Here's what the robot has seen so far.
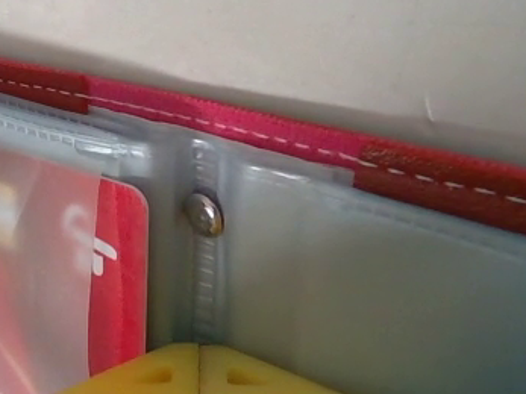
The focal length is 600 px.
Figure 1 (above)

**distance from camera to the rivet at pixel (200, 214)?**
Roughly 3.2 inches from the viewpoint.

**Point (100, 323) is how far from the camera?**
I'd estimate 3.4 inches.

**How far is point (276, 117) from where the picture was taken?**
It's about 3.0 inches away.

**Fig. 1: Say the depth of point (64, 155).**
Looks like 3.1 inches.

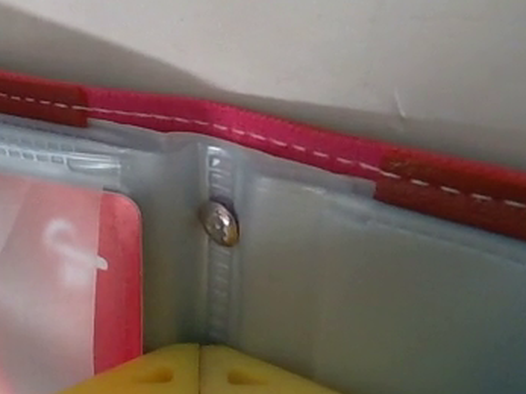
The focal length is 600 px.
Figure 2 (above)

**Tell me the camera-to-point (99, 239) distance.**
That's 3.1 inches.

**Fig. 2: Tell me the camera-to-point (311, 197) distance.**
The depth is 2.9 inches.

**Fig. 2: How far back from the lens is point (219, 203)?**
Looks like 3.2 inches.

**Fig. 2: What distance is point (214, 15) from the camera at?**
Maybe 3.0 inches.

